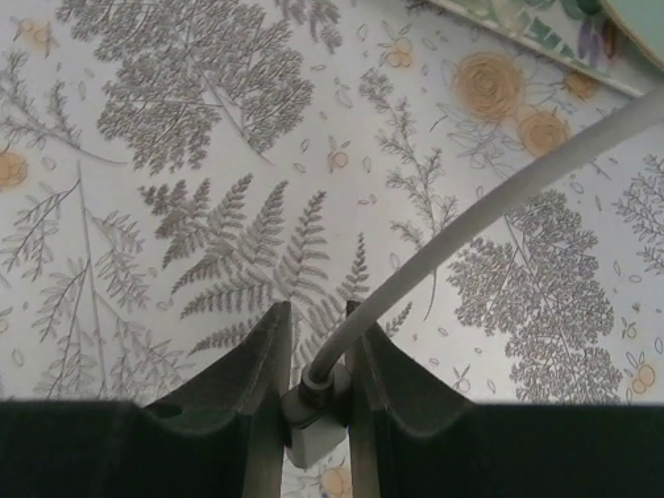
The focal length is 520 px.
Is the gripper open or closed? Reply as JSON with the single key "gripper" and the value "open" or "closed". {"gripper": "closed"}
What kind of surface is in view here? A pale surface with a leaf and flower pattern
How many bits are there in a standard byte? Eight
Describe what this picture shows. A dark two-fingered gripper holds the end of a thick grey cable-like object above a pale surface printed with ferns, leaves and orange flowers, with part of a leaf-patterned item and a pale green rounded object at the top right.
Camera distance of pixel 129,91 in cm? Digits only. 25.2
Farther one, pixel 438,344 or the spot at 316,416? pixel 438,344
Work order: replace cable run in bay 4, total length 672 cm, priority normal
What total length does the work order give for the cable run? 672 cm
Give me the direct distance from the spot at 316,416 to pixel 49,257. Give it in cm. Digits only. 18.2
